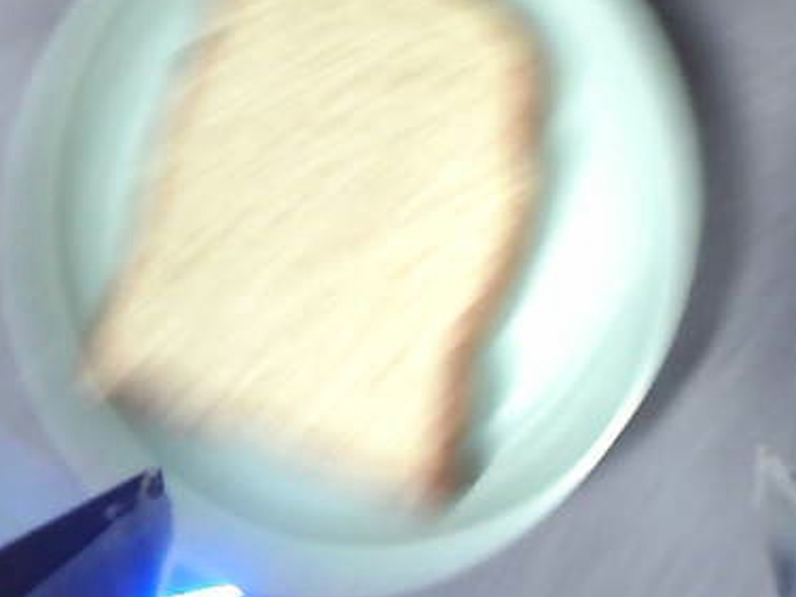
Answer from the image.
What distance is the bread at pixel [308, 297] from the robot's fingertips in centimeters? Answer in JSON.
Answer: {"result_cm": 14.5}
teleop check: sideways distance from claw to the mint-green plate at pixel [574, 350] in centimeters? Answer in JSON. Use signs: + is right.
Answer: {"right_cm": 2.8}
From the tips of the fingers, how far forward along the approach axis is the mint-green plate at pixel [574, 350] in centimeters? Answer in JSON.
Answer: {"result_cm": 12.3}
